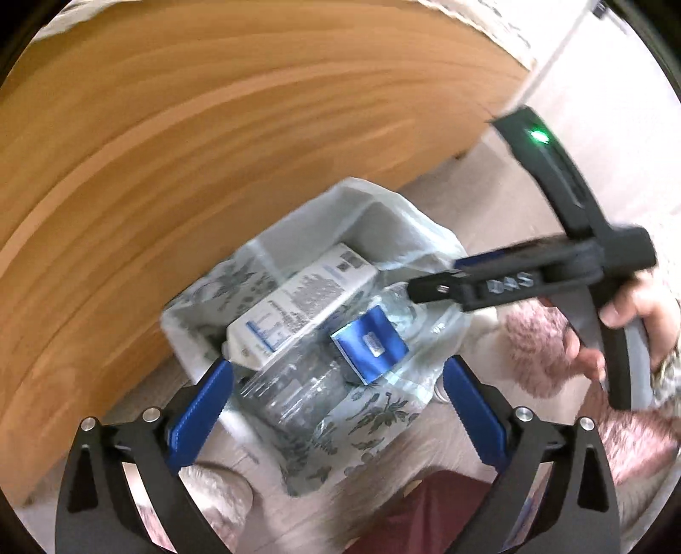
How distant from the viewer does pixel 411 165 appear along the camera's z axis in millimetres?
382

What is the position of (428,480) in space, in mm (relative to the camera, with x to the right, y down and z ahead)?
(140, 295, 302)

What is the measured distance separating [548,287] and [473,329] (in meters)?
0.318

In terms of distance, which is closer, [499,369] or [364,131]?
[364,131]

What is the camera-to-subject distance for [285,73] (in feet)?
0.323

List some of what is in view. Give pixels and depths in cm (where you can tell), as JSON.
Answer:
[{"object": "white carton", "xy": [298, 303], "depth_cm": 30.9}, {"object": "small blue box", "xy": [368, 343], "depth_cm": 25.1}, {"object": "wooden panel", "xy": [213, 128], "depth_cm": 10.1}, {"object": "lined trash bin", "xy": [204, 341]}, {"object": "clear plastic bottle", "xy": [294, 384]}]

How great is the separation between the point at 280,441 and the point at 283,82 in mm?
324

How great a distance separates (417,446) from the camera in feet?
1.217

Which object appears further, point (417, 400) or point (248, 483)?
point (248, 483)

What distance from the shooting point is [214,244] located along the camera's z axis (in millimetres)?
183

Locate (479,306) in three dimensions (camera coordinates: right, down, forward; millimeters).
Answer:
(71, 10, 117)

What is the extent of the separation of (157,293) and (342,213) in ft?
0.680

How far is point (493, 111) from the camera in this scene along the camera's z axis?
429mm

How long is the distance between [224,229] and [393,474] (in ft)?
1.413

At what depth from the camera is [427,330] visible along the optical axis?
0.281 meters

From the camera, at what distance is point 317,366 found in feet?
1.097

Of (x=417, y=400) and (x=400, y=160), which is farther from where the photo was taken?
(x=400, y=160)

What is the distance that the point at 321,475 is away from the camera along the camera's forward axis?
0.602 feet
